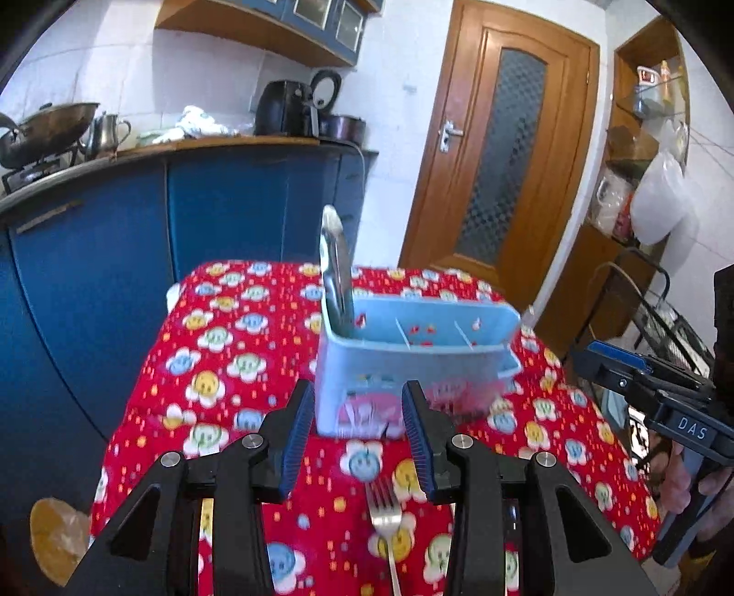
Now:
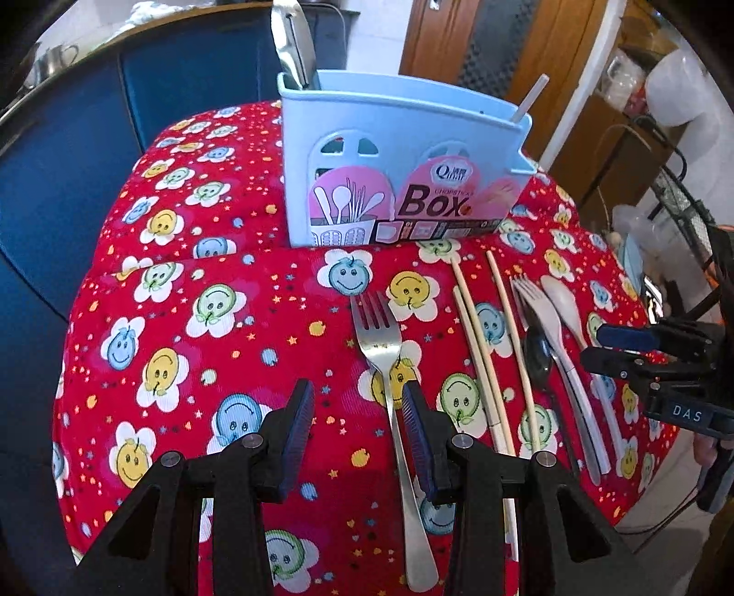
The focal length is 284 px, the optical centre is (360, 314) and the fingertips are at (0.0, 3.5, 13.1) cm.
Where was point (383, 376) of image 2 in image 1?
[386, 539]
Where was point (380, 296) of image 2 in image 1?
[388, 482]
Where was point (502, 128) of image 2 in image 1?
[492, 353]
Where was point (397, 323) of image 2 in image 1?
[399, 504]
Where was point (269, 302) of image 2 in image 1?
[303, 482]
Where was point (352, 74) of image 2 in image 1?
[378, 299]
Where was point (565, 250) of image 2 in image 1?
[545, 419]
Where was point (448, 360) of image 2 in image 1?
[435, 526]
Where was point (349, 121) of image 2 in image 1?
[376, 364]
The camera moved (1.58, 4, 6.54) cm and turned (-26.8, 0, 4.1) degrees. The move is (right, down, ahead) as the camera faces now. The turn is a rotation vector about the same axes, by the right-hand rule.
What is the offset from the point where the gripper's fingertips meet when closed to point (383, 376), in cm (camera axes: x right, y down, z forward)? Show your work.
In image 1: (386, 539)
Lens distortion: too large to triangulate
Estimated depth ≈ 14.4 cm
Right of the camera = (x - centre x) × depth / focal length = (383 - 360) × 14.4 / 284 = 1.2 cm
Down from the camera = (y - centre y) × depth / focal length = (376 - 314) × 14.4 / 284 = 3.1 cm
Offset = (right, down, depth) - fingertips = (1.2, 3.1, 14.4) - (0.0, 3.5, 13.1) = (1.2, -0.4, 1.3) cm
Would closing now pinch that exact spot? maybe
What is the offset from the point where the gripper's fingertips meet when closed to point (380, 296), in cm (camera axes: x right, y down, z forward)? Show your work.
In image 1: (388, 482)
Lens distortion: too large to triangulate
Estimated depth ≈ 17.2 cm
Right of the camera = (x - centre x) × depth / focal length = (380 - 360) × 17.2 / 284 = 1.2 cm
Down from the camera = (y - centre y) × depth / focal length = (296 - 314) × 17.2 / 284 = -1.1 cm
Offset = (right, down, depth) - fingertips = (1.2, -1.1, 17.2) - (0.0, 3.5, 13.1) = (1.2, -4.6, 4.1) cm
Would closing now pinch that exact spot? no
